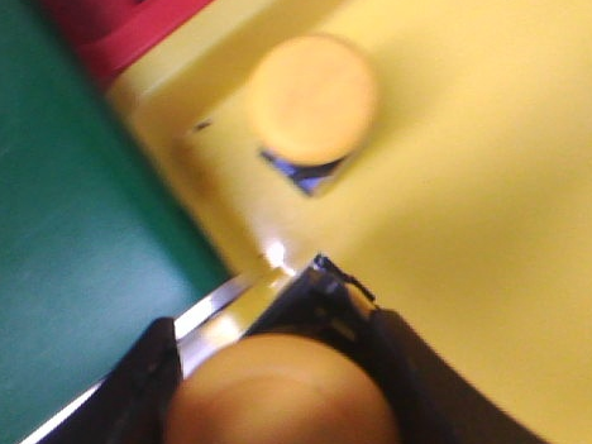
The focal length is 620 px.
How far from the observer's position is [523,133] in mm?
252

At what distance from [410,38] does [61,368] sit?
181mm

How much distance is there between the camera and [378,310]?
0.115 metres

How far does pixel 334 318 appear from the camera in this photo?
11.5 centimetres

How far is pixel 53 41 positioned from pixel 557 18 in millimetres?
194

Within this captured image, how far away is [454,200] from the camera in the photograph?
250mm

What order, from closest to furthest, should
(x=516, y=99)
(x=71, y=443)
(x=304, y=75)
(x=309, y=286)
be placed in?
(x=71, y=443) → (x=309, y=286) → (x=304, y=75) → (x=516, y=99)

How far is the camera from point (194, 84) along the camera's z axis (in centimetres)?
23.7

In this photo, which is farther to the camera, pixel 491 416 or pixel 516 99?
pixel 516 99

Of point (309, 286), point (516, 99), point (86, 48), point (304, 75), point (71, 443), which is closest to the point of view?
point (71, 443)

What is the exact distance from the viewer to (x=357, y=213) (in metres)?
0.249

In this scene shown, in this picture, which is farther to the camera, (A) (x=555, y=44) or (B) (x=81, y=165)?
(A) (x=555, y=44)

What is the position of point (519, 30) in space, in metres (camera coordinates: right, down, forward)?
(0.090, -0.078, 0.255)

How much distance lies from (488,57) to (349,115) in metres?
0.104

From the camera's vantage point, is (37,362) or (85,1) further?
(85,1)

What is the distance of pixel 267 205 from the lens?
0.816ft

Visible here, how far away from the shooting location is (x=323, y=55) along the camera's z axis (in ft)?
0.597

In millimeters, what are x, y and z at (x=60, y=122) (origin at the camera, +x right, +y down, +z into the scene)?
(-73, -31, 191)

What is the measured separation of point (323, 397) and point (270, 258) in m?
0.157

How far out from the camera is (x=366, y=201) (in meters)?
0.249

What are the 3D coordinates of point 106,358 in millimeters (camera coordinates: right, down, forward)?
(-56, 40, 184)

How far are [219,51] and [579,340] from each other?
6.88 inches

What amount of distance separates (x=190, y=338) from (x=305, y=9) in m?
0.137
